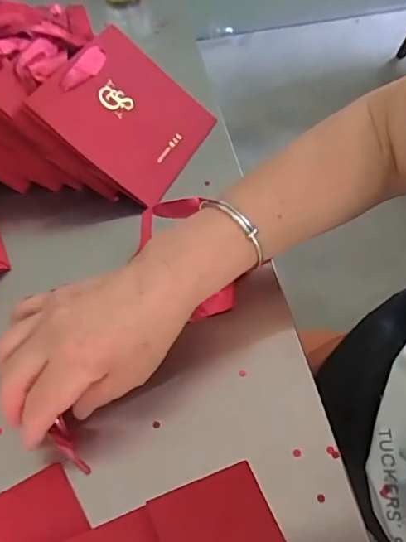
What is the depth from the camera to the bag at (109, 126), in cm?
47.9
